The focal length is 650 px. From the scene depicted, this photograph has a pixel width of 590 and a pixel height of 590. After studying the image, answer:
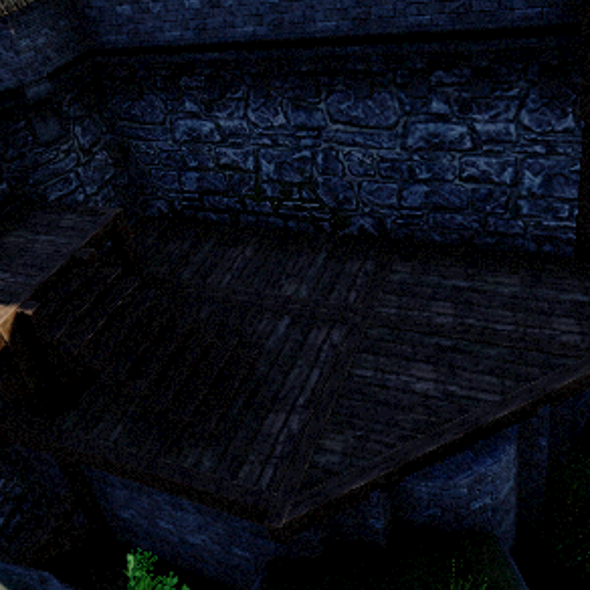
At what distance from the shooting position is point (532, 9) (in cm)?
893

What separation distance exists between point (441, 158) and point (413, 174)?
0.64 metres

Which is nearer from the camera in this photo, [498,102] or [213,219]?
[498,102]

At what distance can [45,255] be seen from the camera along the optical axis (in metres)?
10.9

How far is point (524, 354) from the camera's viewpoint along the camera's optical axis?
34.1 feet

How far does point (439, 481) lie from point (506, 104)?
591 centimetres

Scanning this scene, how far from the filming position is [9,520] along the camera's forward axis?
41.0 feet

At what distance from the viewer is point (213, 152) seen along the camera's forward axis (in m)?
13.4

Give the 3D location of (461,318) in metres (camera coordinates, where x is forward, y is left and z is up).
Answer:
(11.17, -2.73, -0.29)

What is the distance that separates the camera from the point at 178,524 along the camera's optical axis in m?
11.6

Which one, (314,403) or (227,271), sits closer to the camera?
(314,403)

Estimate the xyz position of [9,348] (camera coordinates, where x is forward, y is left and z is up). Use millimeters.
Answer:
(9800, 4390, -763)

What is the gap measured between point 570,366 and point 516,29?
4992 mm

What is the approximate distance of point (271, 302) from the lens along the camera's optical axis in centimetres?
1219

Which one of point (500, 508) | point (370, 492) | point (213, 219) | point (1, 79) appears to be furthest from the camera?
point (213, 219)

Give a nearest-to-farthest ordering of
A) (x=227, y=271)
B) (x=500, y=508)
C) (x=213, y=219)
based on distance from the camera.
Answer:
1. (x=500, y=508)
2. (x=227, y=271)
3. (x=213, y=219)

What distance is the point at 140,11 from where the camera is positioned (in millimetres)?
11179

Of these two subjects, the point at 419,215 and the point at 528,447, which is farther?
the point at 419,215

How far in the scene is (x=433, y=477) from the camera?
9377mm

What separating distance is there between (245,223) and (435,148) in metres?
4.74

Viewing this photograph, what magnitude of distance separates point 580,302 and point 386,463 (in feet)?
14.5

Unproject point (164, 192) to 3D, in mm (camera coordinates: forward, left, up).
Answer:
(14700, 3066, 2445)

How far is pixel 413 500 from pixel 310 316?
137 inches
